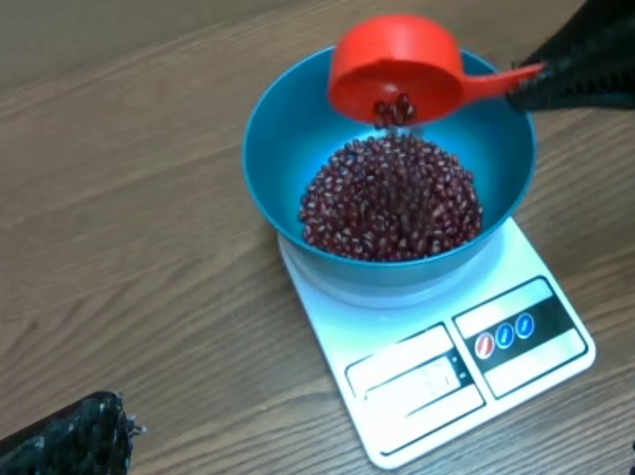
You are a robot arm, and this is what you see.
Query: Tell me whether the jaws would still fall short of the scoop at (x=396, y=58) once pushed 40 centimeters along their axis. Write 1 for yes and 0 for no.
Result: 0
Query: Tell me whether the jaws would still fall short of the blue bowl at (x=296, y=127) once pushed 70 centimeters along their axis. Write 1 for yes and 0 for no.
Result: 0
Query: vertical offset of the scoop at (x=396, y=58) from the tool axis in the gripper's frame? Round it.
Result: The gripper's vertical error to the scoop at (x=396, y=58), expressed in its own frame, is 4 centimeters up.
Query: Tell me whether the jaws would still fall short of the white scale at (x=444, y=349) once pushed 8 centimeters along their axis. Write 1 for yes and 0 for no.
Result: 1
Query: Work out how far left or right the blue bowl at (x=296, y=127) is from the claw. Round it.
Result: Roughly 6 centimeters left for the blue bowl at (x=296, y=127).
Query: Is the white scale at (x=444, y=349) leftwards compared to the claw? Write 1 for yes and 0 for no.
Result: 0
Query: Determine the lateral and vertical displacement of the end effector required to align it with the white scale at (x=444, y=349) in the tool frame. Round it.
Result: To center the white scale at (x=444, y=349) on the tool axis, the gripper moves 3 centimeters right and 13 centimeters down.
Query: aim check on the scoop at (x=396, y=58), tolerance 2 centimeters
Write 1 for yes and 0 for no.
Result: 0
